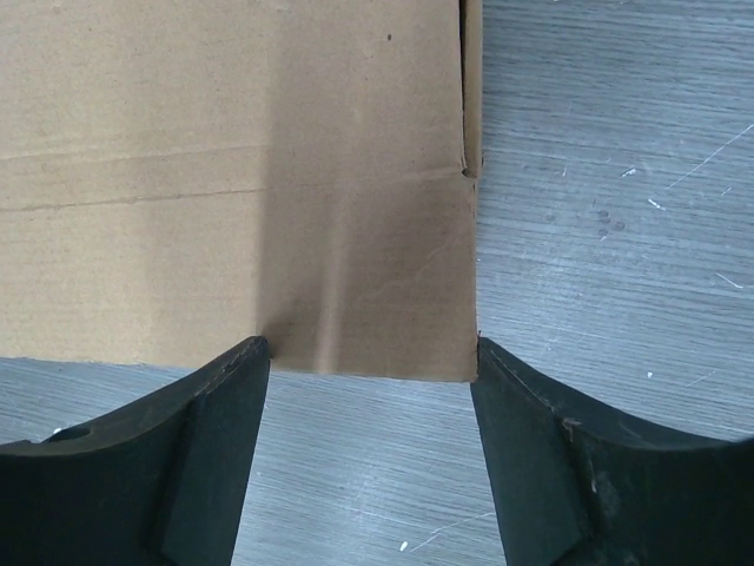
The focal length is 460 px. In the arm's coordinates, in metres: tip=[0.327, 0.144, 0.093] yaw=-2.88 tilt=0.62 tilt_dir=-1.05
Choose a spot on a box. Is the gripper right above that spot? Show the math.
Box: pixel (226, 171)
Going straight down, the gripper lands at: (363, 343)
Offset right in the picture ≈ -0.046 m
Offset up in the picture ≈ 0.054 m
Picture right, in the arm's axes = (cos(yaw), sin(yaw)) = (cos(-2.88), sin(-2.88)) = (-0.966, -0.259)
Picture up, in the arm's axes = (-sin(yaw), cos(yaw)) = (0.259, -0.966)
Move = offset right * picture right + offset up * picture up = -0.046 * (-0.966, -0.259) + 0.054 * (0.259, -0.966) = (0.058, -0.040) m
Target = tip + move = (0.327, 0.144) + (0.058, -0.040) = (0.385, 0.104) m
Length of the move = sqrt(0.058^2 + (-0.040)^2) = 0.070 m
Lined up (within 0.02 m)? 0.070 >= 0.02, so no
